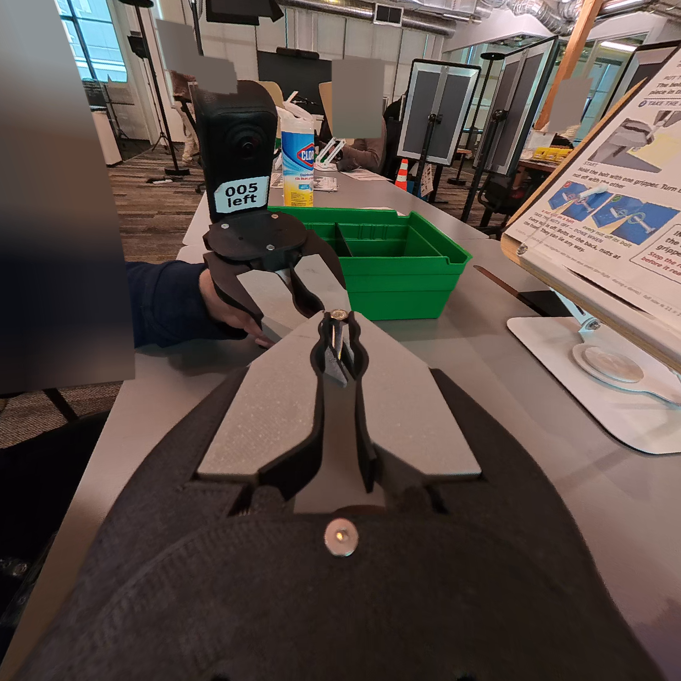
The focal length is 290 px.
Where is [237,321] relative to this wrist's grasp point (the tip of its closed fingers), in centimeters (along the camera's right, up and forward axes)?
(-9.5, 0.4, 11.2)

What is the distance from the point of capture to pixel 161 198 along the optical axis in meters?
3.524

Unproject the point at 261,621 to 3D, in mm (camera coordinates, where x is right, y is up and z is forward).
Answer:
(-11, -40, 41)

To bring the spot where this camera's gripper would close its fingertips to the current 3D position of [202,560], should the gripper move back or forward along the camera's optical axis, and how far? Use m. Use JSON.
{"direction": "back", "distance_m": 0.106}

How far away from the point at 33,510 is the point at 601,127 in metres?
0.791

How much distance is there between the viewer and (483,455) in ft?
0.223

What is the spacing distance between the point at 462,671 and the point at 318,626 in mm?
19

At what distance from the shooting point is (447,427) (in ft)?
0.246

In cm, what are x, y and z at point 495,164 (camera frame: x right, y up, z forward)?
(52.3, 59.4, 96.3)

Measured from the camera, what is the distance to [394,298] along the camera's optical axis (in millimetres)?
390

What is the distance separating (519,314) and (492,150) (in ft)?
2.730

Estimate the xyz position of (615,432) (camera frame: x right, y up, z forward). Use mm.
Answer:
(274, -92, 285)

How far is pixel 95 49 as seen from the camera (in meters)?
4.723

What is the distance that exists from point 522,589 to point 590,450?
316mm

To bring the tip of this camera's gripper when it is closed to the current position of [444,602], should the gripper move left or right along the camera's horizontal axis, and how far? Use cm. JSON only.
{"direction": "right", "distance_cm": 1.6}

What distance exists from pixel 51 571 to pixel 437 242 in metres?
0.512

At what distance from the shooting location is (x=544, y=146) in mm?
2693

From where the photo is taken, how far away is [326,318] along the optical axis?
125 millimetres

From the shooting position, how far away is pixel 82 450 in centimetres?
40.7

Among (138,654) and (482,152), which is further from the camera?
(482,152)

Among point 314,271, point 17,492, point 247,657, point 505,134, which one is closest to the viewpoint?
point 247,657

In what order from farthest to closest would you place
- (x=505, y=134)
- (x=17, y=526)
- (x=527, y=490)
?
(x=505, y=134), (x=17, y=526), (x=527, y=490)

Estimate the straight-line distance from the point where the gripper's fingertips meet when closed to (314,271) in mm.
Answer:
64

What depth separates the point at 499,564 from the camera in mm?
47

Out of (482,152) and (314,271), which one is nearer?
(314,271)

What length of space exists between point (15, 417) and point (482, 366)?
5.312 feet

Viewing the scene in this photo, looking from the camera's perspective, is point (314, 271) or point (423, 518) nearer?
point (423, 518)
